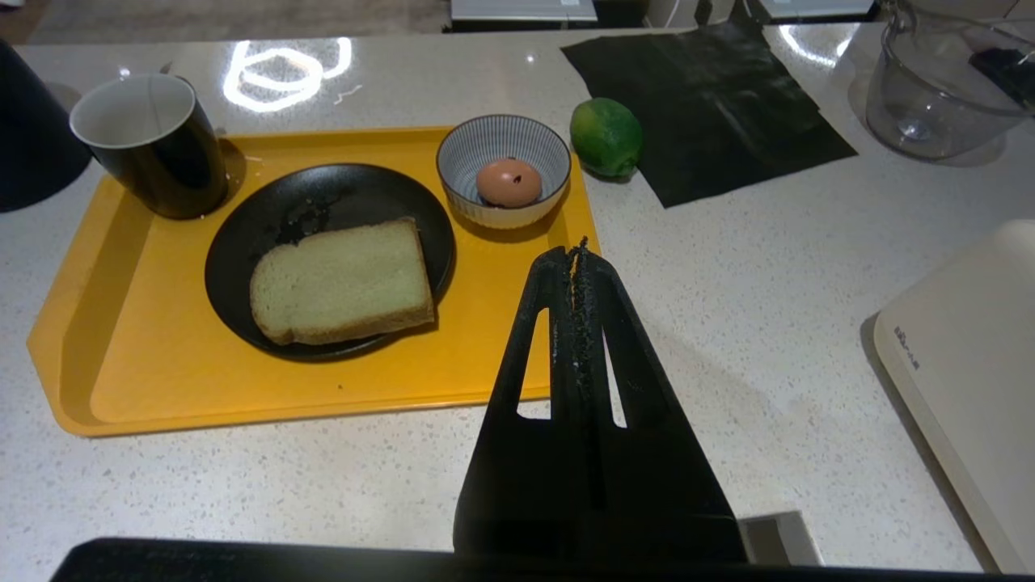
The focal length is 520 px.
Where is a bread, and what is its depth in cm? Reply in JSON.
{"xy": [340, 289], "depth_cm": 40.1}
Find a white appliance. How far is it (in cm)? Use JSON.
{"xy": [954, 332], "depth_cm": 34.4}
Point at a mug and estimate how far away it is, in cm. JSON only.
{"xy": [138, 120], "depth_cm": 44.5}
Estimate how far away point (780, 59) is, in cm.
66.4
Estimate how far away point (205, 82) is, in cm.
57.9
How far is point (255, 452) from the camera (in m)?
0.363
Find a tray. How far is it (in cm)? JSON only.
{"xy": [145, 366], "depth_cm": 39.3}
